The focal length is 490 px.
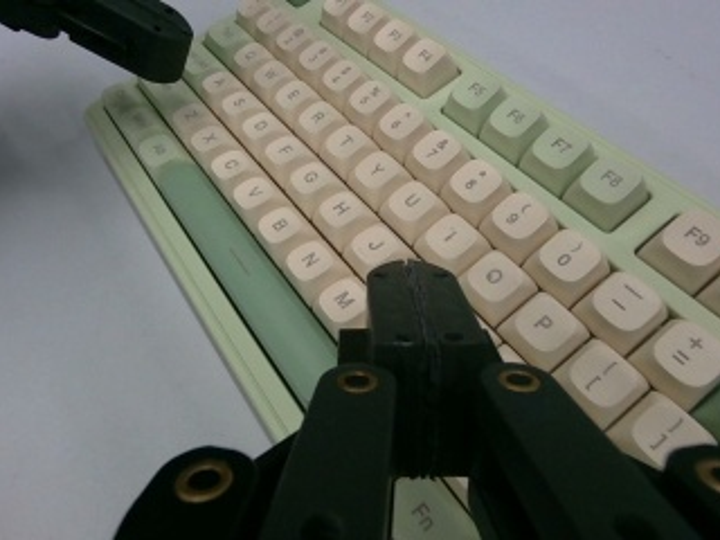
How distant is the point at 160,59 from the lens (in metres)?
0.179

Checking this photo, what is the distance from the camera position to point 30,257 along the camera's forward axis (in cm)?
21.7

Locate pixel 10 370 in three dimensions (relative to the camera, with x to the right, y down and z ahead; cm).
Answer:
(-13.4, 3.9, 18.8)

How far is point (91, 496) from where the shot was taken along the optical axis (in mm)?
157

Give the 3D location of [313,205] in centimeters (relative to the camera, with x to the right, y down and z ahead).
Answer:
(-1.6, -2.2, 16.9)

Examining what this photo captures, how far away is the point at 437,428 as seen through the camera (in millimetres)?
74

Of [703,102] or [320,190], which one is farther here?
[703,102]

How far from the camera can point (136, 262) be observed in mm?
206

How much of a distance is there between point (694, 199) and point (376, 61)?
0.127m

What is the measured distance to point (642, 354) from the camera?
12.4cm

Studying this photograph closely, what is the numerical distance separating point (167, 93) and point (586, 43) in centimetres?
19.6

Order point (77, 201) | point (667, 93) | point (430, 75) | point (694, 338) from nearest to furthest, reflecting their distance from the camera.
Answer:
1. point (694, 338)
2. point (430, 75)
3. point (667, 93)
4. point (77, 201)

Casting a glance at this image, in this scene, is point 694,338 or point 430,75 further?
point 430,75

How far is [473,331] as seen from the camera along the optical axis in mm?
76

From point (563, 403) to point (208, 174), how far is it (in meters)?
0.162

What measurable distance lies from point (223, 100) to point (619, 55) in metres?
0.181

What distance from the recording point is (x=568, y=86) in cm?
21.9

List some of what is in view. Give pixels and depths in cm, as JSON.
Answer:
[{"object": "keyboard", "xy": [361, 169], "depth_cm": 17.1}]
